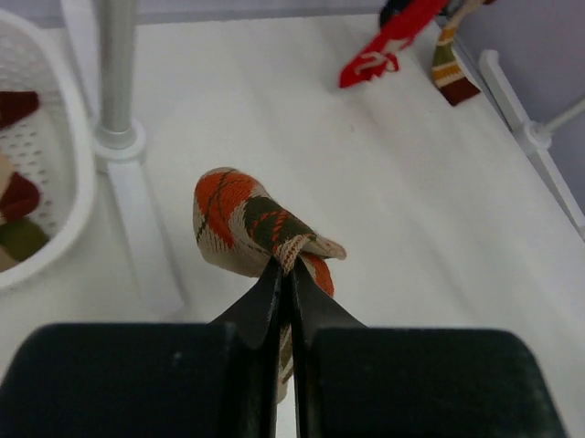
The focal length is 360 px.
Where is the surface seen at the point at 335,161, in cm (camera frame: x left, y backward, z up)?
(-5.1, -44.4, 7.4)

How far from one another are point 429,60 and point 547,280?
1.256ft

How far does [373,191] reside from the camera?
44.4 centimetres

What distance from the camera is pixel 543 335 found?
0.438 metres

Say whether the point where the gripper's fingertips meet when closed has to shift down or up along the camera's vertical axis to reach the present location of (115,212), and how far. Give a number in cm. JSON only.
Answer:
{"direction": "up", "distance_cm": 2.6}

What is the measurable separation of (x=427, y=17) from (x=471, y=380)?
16.62 inches

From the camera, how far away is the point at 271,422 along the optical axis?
7.6cm

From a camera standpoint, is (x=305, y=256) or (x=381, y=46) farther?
(x=381, y=46)

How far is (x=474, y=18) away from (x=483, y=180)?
369 mm

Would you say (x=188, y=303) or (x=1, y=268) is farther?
(x=188, y=303)

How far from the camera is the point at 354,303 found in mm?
377

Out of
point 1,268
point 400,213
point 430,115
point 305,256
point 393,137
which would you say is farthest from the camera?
point 430,115

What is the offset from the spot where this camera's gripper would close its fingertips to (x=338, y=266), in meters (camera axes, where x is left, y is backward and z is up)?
(-0.052, -0.238, -0.031)

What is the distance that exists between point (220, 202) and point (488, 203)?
46.0cm

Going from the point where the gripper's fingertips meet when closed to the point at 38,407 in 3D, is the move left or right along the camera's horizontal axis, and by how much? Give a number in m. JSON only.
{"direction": "left", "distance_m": 0.018}

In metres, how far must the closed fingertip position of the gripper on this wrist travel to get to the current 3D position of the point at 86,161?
0.194

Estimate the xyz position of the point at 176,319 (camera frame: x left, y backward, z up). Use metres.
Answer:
(0.103, -0.317, -0.088)

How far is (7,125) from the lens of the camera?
324 millimetres

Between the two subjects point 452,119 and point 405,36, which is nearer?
point 405,36

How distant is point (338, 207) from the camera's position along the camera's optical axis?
0.418m

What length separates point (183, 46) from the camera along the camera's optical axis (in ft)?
1.446

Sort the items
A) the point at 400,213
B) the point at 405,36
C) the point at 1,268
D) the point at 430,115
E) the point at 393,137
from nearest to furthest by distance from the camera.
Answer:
the point at 1,268 → the point at 405,36 → the point at 400,213 → the point at 393,137 → the point at 430,115

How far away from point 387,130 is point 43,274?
1.398 feet

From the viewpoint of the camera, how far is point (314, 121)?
45.9 cm

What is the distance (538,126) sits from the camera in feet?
1.903

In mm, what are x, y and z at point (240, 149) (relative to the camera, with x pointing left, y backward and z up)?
(60, -408, 82)

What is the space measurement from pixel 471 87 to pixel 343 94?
245mm
